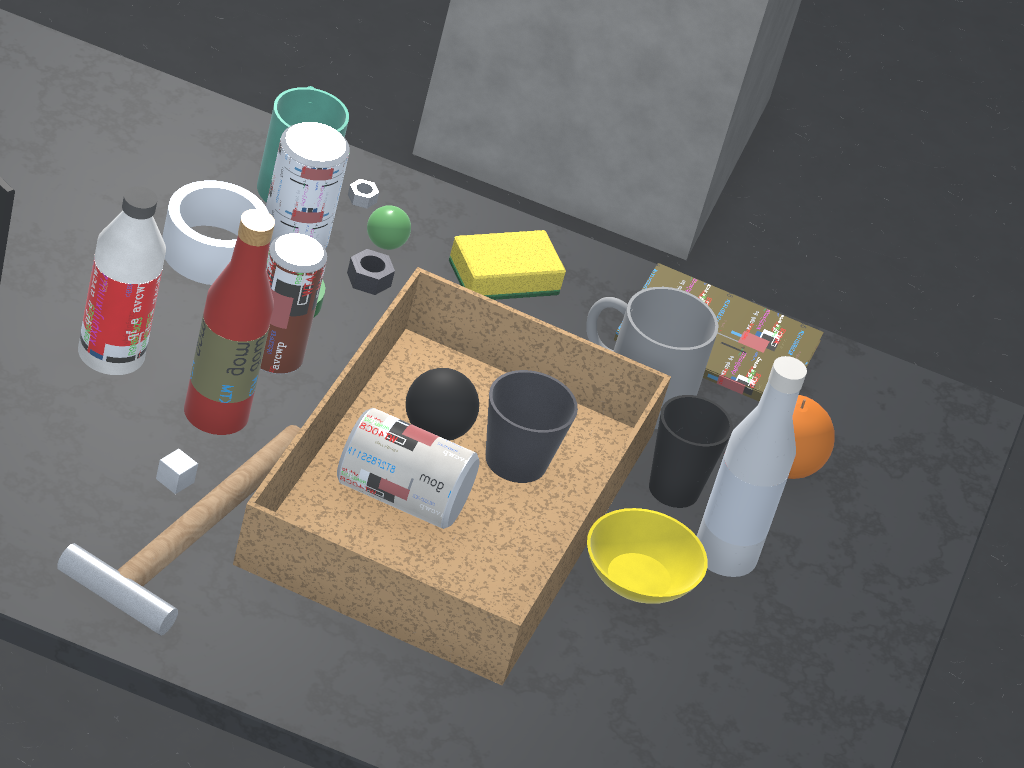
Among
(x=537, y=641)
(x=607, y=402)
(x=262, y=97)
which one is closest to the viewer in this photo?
(x=537, y=641)

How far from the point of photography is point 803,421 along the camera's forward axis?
3.513 meters

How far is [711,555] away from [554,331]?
0.266m

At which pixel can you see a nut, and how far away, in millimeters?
(370, 271), 3652 millimeters

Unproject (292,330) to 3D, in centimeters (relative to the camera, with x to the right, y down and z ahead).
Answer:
(-20.1, -4.9, 347.7)

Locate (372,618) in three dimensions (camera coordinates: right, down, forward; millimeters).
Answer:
(-121, 203, 3295)

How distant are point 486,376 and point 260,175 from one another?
1.051ft

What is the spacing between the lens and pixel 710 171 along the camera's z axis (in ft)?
15.581

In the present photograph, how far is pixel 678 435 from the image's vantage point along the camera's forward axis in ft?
11.491

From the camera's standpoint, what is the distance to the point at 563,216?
191.48 inches

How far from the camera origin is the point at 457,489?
11.021 feet

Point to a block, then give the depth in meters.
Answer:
(177, 471), 3.358 meters

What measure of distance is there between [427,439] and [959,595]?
128.2 cm

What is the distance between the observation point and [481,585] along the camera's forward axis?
11.036 ft

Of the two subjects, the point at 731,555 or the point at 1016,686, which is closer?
the point at 731,555

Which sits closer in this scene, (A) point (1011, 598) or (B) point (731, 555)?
(B) point (731, 555)

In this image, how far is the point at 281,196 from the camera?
11.809 ft

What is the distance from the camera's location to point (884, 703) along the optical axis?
11.040 ft

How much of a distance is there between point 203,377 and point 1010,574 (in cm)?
145.0
